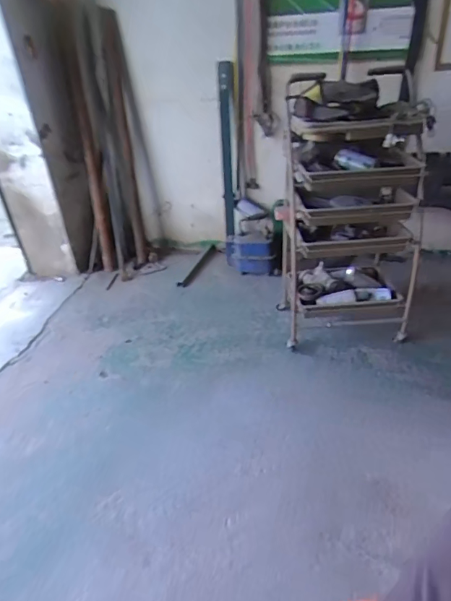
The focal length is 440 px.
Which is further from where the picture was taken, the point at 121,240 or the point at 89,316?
the point at 121,240

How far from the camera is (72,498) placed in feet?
3.80

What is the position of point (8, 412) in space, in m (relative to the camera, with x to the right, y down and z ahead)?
(-0.705, 0.365, 1.434)

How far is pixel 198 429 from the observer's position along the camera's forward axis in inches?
52.98

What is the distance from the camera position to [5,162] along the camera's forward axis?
1.93 meters

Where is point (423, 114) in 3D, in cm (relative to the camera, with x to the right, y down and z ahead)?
(52.2, -49.1, 116.7)

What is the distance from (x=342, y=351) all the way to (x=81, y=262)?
1288 mm

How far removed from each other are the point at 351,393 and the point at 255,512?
505mm

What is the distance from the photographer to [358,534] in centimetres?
103.5

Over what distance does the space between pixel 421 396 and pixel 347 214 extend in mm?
604

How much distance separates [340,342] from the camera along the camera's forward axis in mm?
1568

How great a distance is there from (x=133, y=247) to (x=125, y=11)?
0.98 metres

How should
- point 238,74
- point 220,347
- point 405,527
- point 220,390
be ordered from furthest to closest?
1. point 238,74
2. point 220,347
3. point 220,390
4. point 405,527

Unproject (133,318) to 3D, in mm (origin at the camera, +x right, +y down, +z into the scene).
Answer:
(-381, 73, 1828)

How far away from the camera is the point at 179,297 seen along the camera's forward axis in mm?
1910

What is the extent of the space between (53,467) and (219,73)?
5.112 feet

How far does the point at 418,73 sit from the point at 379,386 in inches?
39.05

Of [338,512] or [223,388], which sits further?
[223,388]

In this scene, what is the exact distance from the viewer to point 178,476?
3.930ft

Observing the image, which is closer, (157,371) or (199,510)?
(199,510)

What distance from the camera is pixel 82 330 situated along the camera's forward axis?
1.82 m

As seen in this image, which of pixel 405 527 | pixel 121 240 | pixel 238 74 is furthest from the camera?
pixel 121 240

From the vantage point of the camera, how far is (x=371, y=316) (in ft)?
4.92
